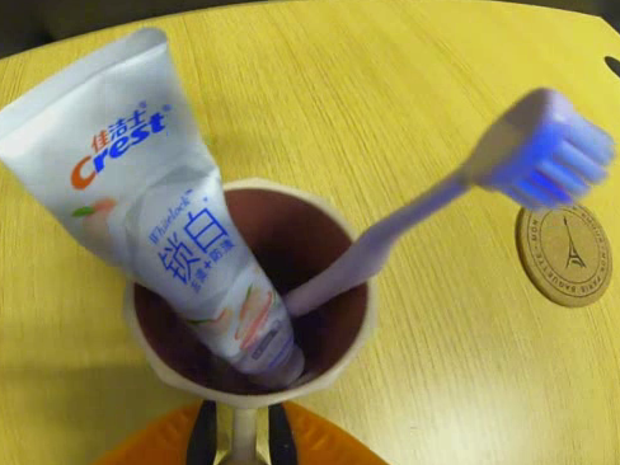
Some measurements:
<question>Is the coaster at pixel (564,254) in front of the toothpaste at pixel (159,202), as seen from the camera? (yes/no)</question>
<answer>no</answer>
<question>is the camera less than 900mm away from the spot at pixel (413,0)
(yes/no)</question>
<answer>yes</answer>
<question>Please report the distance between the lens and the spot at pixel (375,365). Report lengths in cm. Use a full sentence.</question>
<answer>The spot at pixel (375,365) sits 20.8cm from the camera.</answer>
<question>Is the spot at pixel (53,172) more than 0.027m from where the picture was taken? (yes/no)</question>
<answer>yes</answer>
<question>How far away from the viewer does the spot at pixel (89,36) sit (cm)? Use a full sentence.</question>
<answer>Looking through the camera, the spot at pixel (89,36) is about 27.8cm away.</answer>
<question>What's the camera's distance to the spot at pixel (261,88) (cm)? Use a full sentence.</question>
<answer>The depth of the spot at pixel (261,88) is 27.8cm.</answer>
